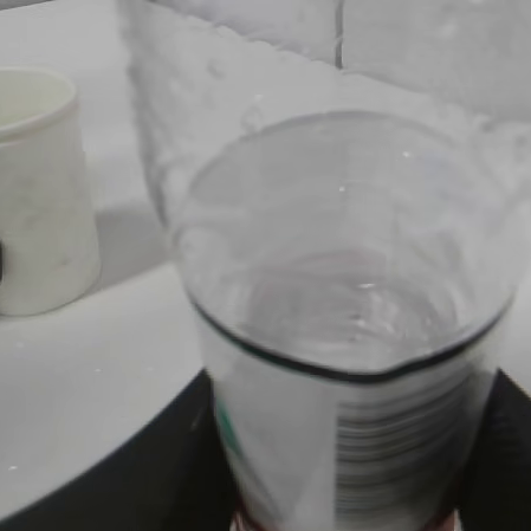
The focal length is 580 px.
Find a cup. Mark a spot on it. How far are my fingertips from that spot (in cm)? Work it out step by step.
Where the fingertips would meet: pixel (346, 384), depth ≈ 12.1 cm
Cup: pixel (34, 247), depth ≈ 25.5 cm
Ahead = object depth - fingertip depth = 25.5 - 12.1 = 13.4 cm
Right of the fingertips ≈ -13.7 cm
Down from the fingertips ≈ -3.2 cm
Distance = √(ahead² + right² + down²) = √(13.4² + (-13.7)² + (-3.2)²) = 19.4 cm
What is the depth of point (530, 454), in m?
0.079
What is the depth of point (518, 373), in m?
0.234
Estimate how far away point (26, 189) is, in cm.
24.1
